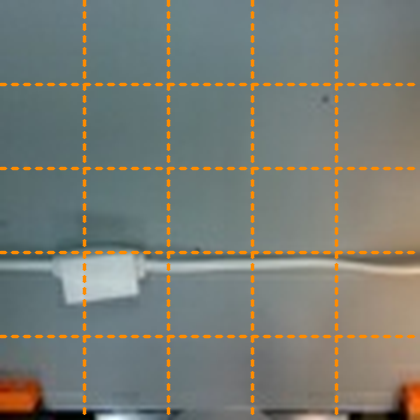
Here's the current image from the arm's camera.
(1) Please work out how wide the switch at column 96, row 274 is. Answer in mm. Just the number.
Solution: 33
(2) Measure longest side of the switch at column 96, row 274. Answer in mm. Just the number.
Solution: 54
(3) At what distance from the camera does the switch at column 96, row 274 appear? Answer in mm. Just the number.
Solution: 328
